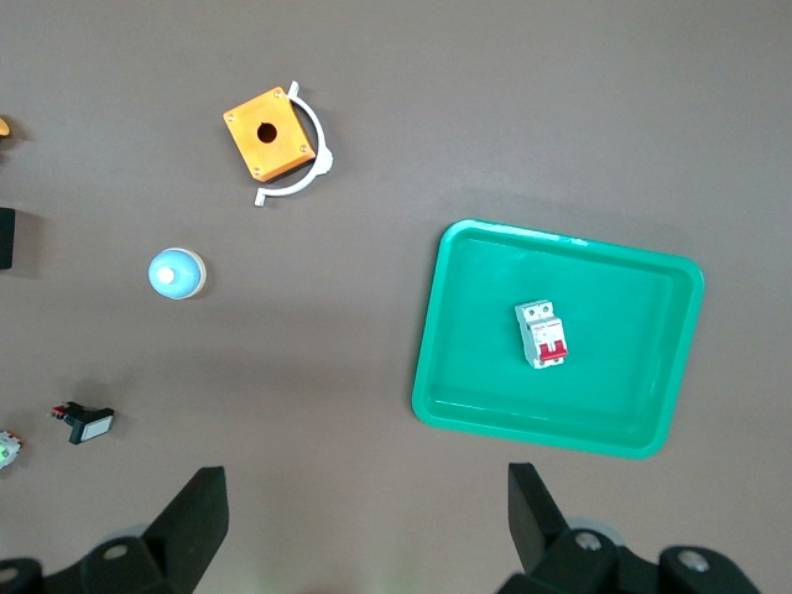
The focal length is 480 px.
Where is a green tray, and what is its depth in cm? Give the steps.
Pixel: (628, 302)
Edges: (427, 318), (685, 365)
Apparent span = sqrt((685 - 427)^2 + (365 - 318)^2) = 262 px
Physical span ≈ 33.0 cm
Depth = focal length * physical span / apparent span = 480 * 33.0 / 262 = 60.5 cm
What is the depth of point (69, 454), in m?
0.632
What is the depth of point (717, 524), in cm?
65.7
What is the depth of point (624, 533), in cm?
65.7
